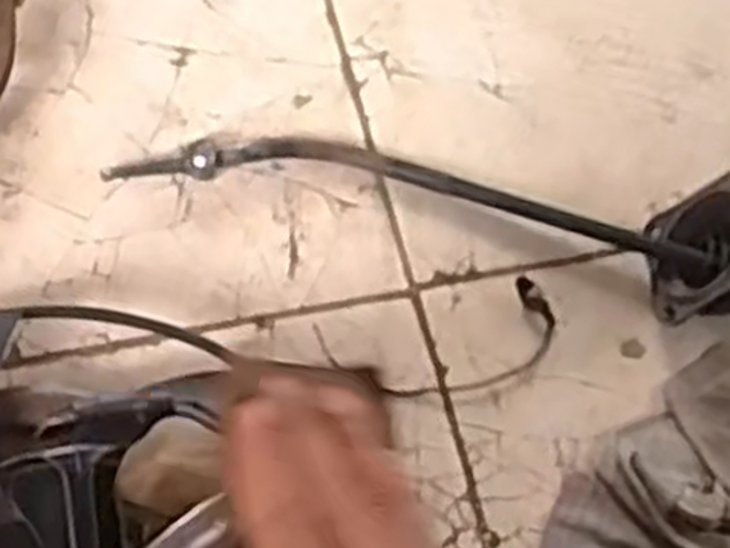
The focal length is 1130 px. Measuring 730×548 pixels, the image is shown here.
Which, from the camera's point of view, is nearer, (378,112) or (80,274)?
(80,274)

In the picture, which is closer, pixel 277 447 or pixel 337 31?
pixel 277 447

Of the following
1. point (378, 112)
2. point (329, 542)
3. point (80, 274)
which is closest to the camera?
point (329, 542)

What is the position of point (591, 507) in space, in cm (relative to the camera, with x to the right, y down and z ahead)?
(16.2, 17.0, 84.8)

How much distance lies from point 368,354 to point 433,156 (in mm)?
183

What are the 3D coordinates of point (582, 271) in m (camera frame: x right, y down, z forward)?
(0.166, -0.001, 0.917)

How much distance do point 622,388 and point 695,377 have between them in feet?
0.184

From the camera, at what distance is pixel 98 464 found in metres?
0.658

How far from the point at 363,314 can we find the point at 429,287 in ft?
0.195

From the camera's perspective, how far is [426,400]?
0.858 metres

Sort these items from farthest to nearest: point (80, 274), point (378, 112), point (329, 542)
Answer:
point (378, 112), point (80, 274), point (329, 542)

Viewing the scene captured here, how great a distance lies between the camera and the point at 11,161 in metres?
0.875

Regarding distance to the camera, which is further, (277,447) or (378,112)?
(378,112)

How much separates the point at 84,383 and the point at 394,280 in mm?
250

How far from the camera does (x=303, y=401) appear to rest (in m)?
0.400

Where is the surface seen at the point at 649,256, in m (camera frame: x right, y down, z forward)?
(0.219, -0.013, 0.930)

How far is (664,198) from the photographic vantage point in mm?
946

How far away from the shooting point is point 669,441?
869mm

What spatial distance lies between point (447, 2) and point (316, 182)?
21.2 centimetres

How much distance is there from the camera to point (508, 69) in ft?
3.215

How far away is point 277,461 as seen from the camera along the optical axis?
374 millimetres

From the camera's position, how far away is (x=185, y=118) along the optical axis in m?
0.912

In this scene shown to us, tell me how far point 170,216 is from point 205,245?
0.121ft
